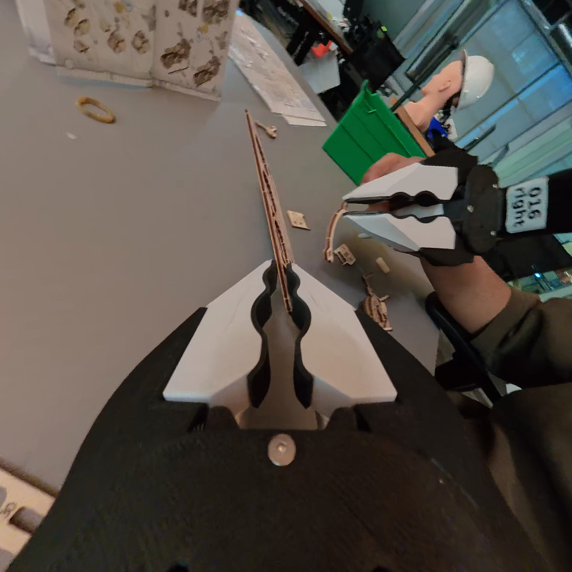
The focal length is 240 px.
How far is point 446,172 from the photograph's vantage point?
184 millimetres

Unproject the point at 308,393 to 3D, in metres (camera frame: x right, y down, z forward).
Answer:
(0.007, 0.033, 0.073)

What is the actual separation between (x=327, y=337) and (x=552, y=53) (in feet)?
24.05

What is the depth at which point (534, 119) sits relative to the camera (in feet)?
14.72

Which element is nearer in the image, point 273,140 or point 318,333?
point 318,333

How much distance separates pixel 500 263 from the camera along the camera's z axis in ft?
6.14

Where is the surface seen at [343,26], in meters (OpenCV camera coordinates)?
(0.628, -2.836, 2.627)

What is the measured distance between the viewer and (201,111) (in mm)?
261

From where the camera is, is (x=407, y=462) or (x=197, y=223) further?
(x=197, y=223)

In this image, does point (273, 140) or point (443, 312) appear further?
point (443, 312)

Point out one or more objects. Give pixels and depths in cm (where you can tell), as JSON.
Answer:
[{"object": "grey table", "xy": [139, 217], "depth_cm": 16.2}, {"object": "green bin", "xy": [365, 136], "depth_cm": 41.7}, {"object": "rubber band", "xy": [96, 110]}, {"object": "thin wooden parts sheet", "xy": [269, 192], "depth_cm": 17.0}]

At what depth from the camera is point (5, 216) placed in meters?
0.12

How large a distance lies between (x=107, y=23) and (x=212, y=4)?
0.360ft

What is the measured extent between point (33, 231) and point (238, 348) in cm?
13.0

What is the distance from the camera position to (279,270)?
0.12 meters

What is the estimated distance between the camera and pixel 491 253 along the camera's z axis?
1928 millimetres

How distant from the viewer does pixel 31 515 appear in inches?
3.34

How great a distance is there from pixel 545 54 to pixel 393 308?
7.11m
